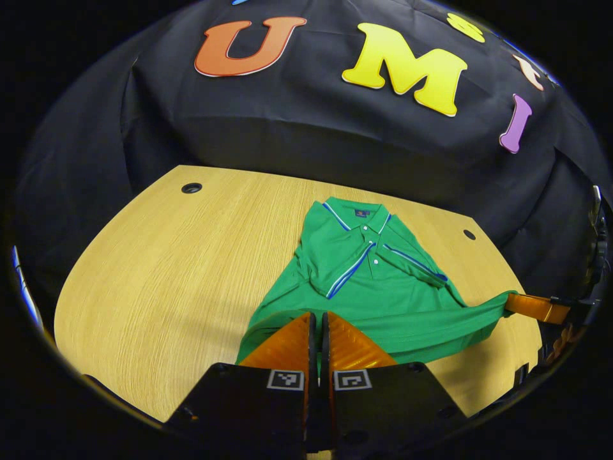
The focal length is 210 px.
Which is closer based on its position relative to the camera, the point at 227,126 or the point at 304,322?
the point at 304,322

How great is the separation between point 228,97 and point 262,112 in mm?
110

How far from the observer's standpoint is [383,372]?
60 mm

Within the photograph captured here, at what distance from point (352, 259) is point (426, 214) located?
34.7cm

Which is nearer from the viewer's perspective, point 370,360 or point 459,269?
point 370,360

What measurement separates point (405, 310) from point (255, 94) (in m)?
0.603

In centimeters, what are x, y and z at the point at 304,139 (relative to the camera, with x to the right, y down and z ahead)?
(-0.9, -26.8, 48.6)

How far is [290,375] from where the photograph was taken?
62mm

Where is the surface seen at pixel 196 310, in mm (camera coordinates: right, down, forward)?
(-139, 111, 209)

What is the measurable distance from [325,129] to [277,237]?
342 mm

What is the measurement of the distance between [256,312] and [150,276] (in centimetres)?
17.4

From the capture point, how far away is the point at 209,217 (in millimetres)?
353

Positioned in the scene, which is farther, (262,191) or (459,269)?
(262,191)

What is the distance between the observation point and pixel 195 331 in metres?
0.186

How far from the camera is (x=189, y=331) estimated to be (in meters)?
0.184

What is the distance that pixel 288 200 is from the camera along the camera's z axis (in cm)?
43.9

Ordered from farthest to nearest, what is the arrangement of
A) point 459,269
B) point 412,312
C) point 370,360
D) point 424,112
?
point 424,112 > point 459,269 > point 412,312 > point 370,360

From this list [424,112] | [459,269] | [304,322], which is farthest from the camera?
[424,112]

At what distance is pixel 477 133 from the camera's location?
0.373m

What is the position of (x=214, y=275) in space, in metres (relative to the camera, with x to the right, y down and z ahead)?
(-0.129, 0.071, 0.257)

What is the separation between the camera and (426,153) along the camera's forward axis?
45.6cm

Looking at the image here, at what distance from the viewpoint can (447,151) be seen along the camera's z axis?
0.436 metres

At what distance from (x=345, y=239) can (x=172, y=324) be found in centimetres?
30.1
